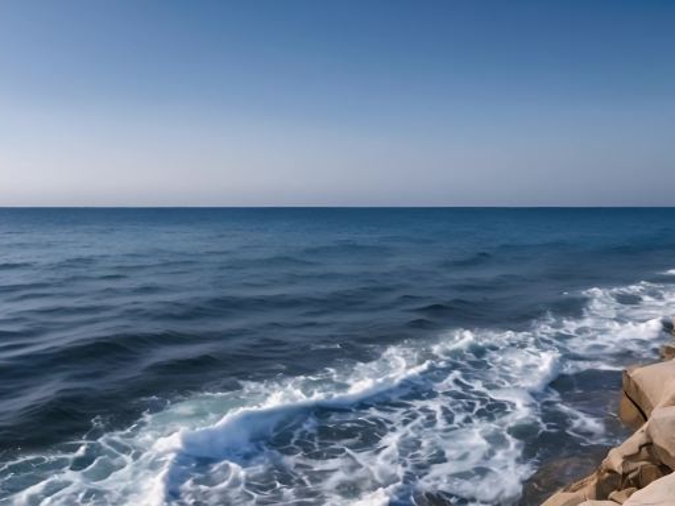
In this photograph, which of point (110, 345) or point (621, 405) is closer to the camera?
point (621, 405)

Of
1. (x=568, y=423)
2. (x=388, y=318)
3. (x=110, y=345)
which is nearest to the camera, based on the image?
(x=568, y=423)

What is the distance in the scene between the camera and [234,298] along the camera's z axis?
26.4 m

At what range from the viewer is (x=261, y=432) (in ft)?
39.3

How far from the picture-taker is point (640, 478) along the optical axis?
7966mm

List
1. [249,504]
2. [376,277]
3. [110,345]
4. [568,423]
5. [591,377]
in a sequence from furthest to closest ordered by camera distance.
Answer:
[376,277]
[110,345]
[591,377]
[568,423]
[249,504]

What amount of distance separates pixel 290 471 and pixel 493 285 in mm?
23466

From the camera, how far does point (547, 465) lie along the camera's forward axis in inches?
407

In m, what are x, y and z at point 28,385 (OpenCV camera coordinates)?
(-9.09, 3.90, 14.86)

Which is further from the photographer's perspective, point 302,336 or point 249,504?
point 302,336

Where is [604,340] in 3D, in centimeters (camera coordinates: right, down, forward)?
(1008, 332, 1923)

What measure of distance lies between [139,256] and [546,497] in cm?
4254

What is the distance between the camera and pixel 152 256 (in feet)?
150

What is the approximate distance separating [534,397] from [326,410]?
18.9 ft

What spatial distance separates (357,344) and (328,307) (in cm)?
603

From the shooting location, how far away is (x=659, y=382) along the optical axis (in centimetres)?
1128

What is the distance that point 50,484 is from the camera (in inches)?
387

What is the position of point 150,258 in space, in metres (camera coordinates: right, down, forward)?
(-16.10, 0.53, 43.66)

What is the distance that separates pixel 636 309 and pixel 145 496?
2368 centimetres

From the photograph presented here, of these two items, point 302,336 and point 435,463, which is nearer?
point 435,463

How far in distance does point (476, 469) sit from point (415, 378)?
5.10 metres

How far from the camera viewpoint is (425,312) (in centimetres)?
2369

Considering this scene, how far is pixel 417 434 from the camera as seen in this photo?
12.0 m
